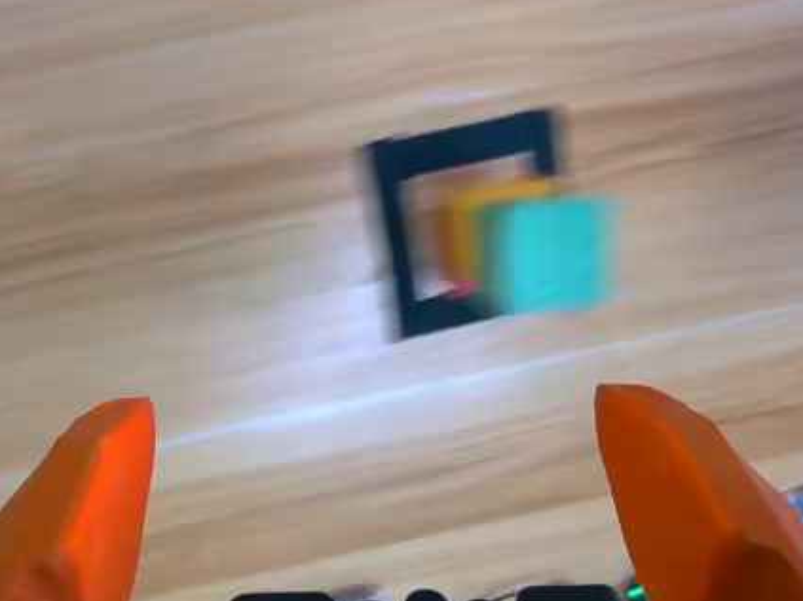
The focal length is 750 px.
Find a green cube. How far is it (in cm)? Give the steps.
Position in the image: (549, 247)
Endpoints: (546, 200), (546, 311)
Size in the image = 311 - 200 = 111 px
True size ≈ 4.1 cm
Depth = focal length * true size / size in the image = 750 * 4.1 / 111 = 27.7 cm
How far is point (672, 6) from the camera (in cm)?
36.6
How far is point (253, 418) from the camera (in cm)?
40.5
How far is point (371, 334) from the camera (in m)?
0.398
